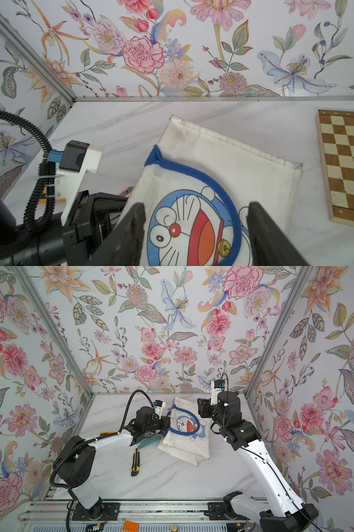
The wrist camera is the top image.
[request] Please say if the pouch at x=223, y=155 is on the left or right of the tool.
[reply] Confirmed: right.
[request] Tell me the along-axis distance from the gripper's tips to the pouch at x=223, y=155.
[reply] Approximately 6.1 in.
